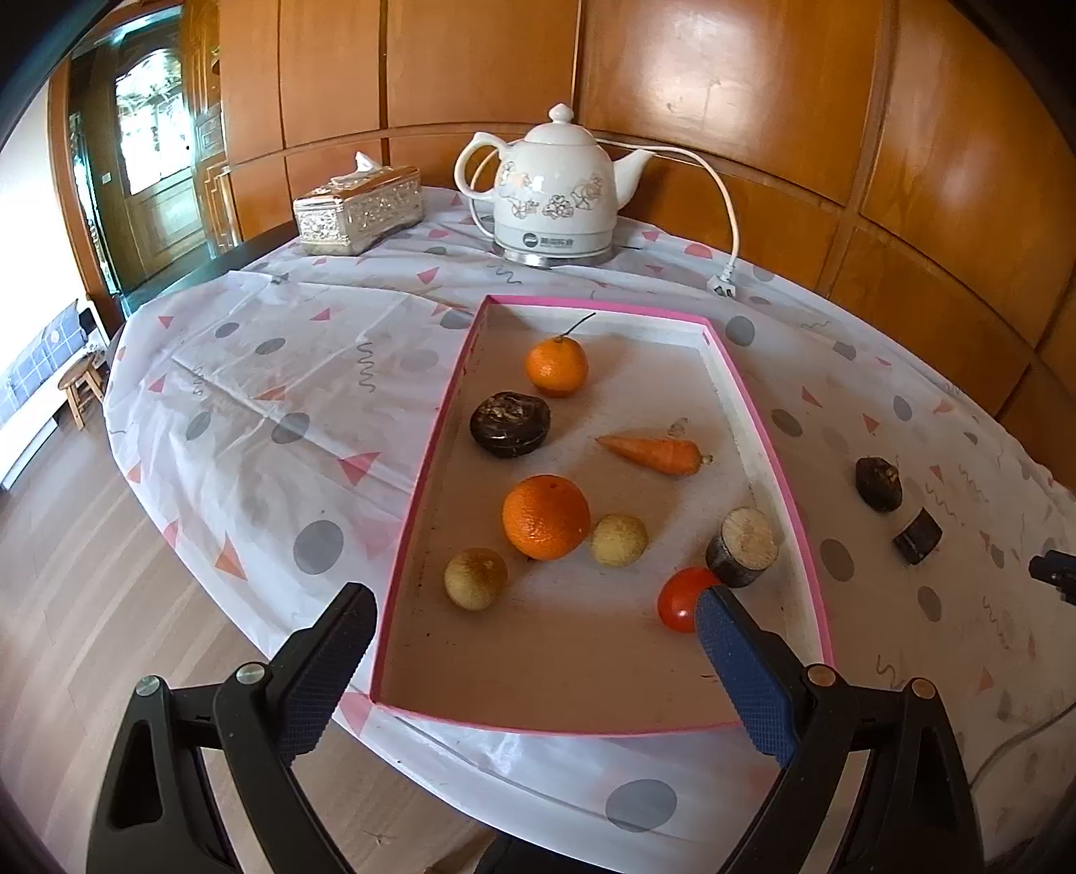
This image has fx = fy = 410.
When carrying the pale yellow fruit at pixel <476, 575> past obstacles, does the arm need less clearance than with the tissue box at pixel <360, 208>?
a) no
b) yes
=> b
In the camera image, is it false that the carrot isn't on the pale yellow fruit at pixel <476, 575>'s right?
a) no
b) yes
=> b
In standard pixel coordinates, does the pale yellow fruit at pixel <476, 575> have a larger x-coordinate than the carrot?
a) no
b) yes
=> a
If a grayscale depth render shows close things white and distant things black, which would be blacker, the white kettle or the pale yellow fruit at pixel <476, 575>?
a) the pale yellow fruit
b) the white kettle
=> b
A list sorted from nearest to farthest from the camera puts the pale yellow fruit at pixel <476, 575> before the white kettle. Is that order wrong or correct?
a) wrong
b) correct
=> b
